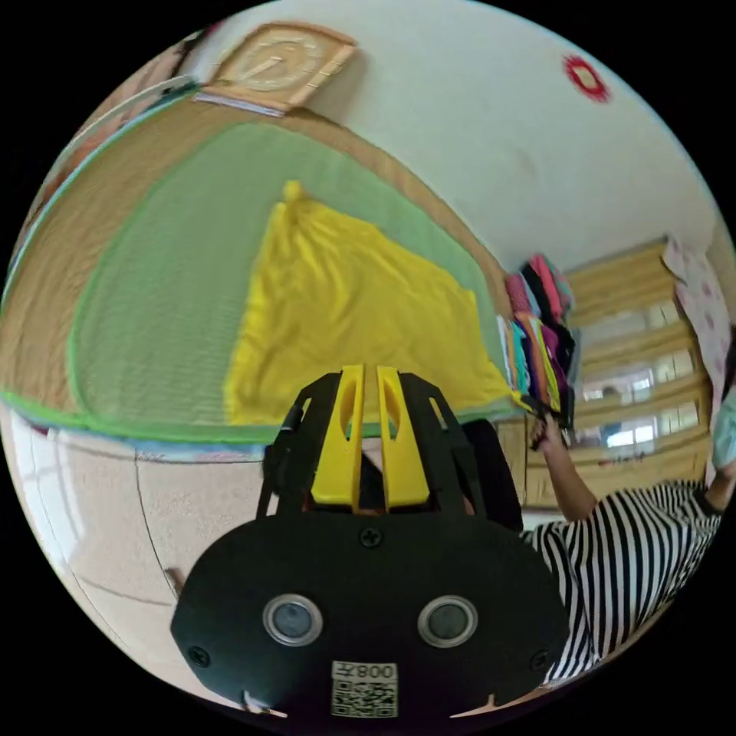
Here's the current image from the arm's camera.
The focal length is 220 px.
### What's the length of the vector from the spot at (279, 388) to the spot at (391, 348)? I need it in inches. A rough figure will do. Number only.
8

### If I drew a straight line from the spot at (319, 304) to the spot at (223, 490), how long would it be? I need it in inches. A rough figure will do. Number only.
27

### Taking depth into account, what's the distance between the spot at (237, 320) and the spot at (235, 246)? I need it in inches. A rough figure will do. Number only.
5

